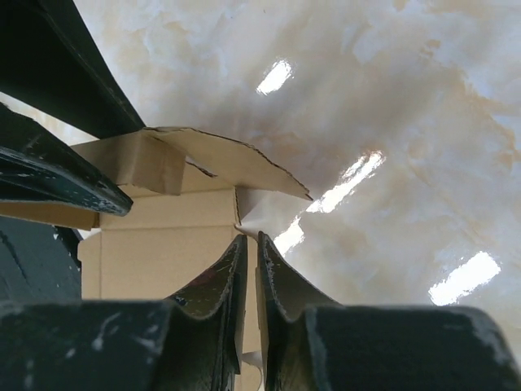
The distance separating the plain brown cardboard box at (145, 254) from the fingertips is 120 mm.
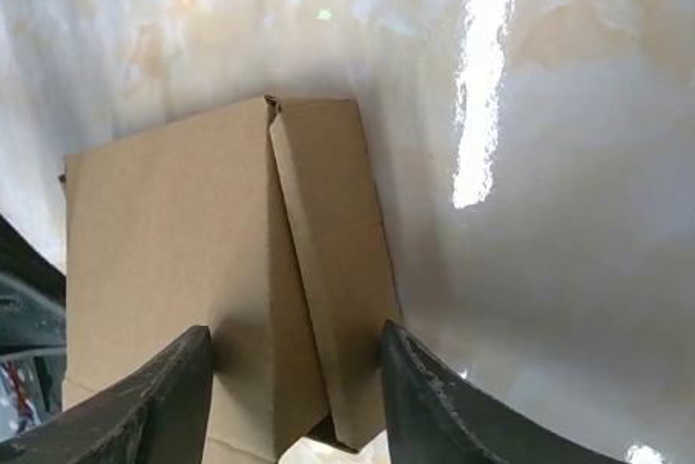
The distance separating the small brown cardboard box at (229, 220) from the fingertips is 33 mm.
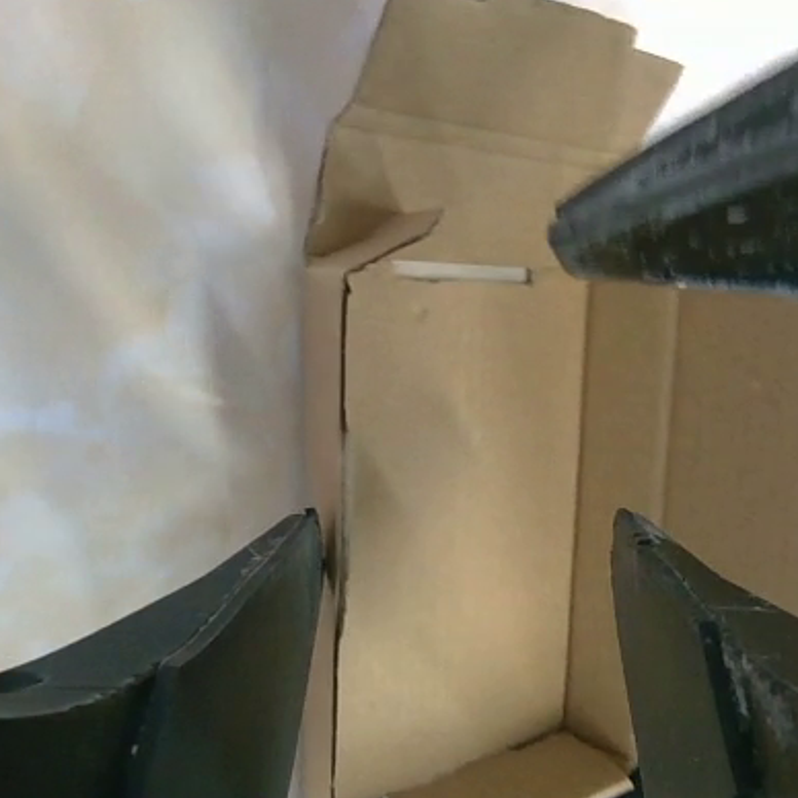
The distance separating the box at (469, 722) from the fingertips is 69 mm.
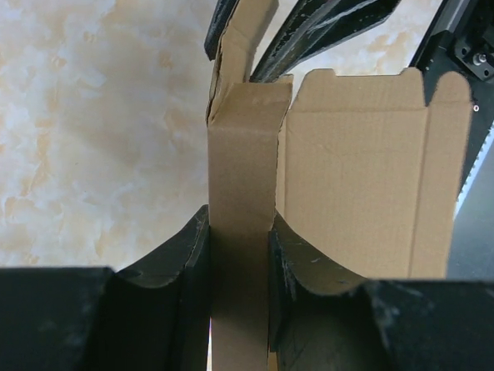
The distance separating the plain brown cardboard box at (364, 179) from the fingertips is 79 mm.
